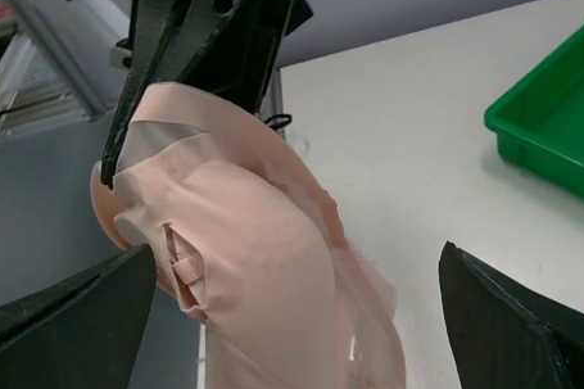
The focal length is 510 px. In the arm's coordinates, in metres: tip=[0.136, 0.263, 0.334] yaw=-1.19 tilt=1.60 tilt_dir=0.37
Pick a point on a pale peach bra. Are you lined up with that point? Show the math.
Pale peach bra: at (241, 227)
Spot straight below the gripper: (338, 343)
Error right in the image ≈ -0.023 m
Error up in the image ≈ 0.023 m
Image right, in the arm's axes = (cos(yaw), sin(yaw)) = (cos(-1.19), sin(-1.19)) = (0.372, -0.928)
Image up, in the arm's axes = (-sin(yaw), cos(yaw)) = (0.928, 0.372)
Move = error right · image right + error up · image up = -0.023 · (0.372, -0.928) + 0.023 · (0.928, 0.372) = (0.013, 0.030) m
New position = tip + move = (0.136, 0.263) + (0.013, 0.030) = (0.149, 0.293) m
Distance to move = √(0.013² + 0.030²) = 0.033 m
Lined up (within 0.02 m)? 0.033 ≥ 0.02, so no
